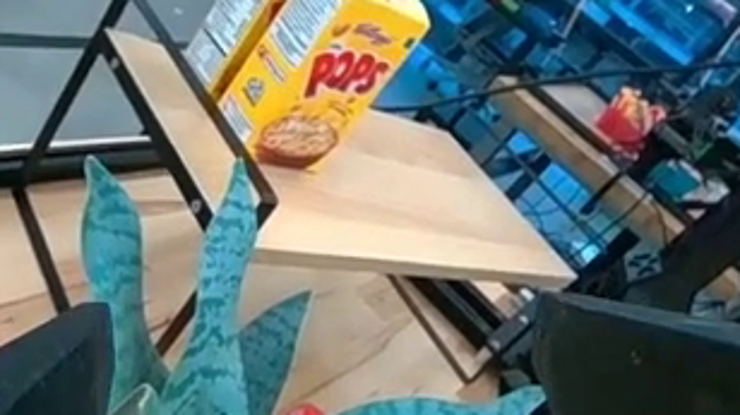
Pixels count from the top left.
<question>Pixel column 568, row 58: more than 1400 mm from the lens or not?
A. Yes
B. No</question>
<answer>A</answer>
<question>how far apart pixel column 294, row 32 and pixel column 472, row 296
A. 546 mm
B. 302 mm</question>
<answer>A</answer>
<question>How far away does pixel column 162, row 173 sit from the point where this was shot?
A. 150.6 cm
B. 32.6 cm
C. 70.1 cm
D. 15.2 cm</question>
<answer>C</answer>
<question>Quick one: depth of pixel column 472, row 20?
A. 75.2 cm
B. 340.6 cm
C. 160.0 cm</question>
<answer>B</answer>
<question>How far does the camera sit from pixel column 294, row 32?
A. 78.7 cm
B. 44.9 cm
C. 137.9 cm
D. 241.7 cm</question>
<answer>B</answer>
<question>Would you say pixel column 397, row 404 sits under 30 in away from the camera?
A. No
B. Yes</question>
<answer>B</answer>
